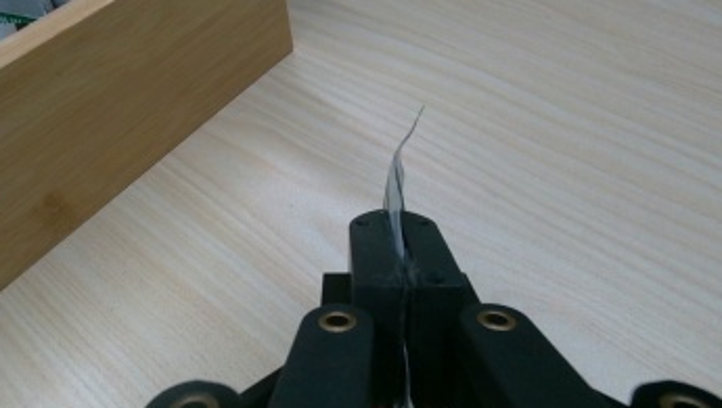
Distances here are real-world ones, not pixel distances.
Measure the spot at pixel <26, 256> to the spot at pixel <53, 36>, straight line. 8.8 cm.
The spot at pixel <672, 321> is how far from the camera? 16.9 cm.
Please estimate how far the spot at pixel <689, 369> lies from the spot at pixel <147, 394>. 19.0 cm.
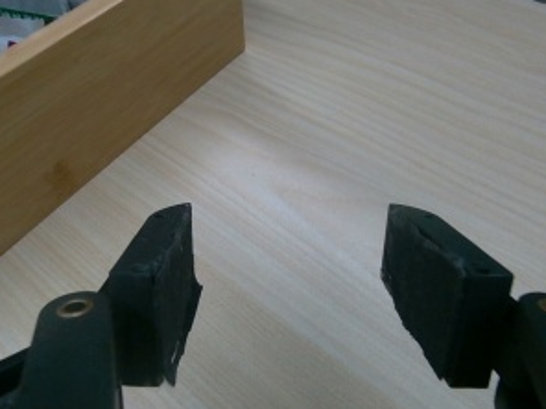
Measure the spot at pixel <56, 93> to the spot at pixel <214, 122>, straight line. 8.9 cm.
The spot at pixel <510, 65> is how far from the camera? 26.4 cm.
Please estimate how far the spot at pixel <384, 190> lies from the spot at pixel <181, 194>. 10.4 cm.
